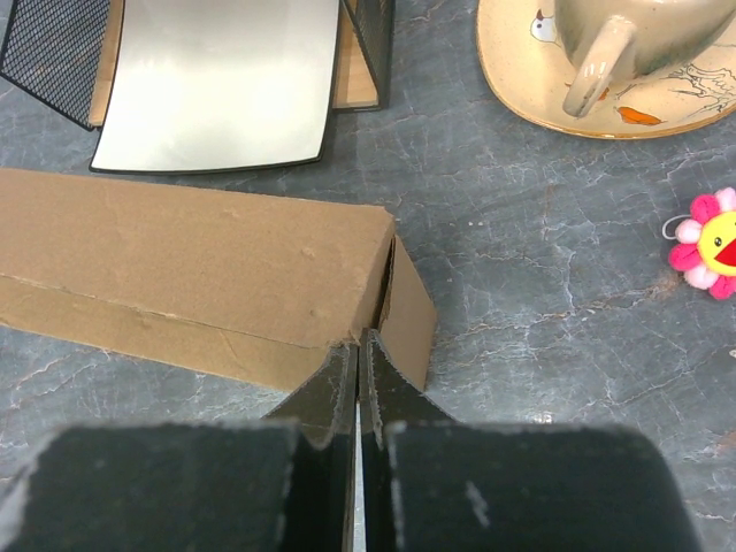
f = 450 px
The beige mug at [616, 40] lies at roughly 24.5cm from the camera.
With respect to the fingers, the beige saucer at [530, 74] is located on the right.
To grasp the box at [231, 284], the jaws have to slide left.
The approach-axis offset between the TCP and the beige saucer at [530, 74] is 24.6cm.
In the gripper's forward direction, the gap from the tips to the box at [231, 284] measures 2.2cm.
The left/right gap between the gripper fingers and the beige mug at [616, 40] measures 14.1cm to the right.
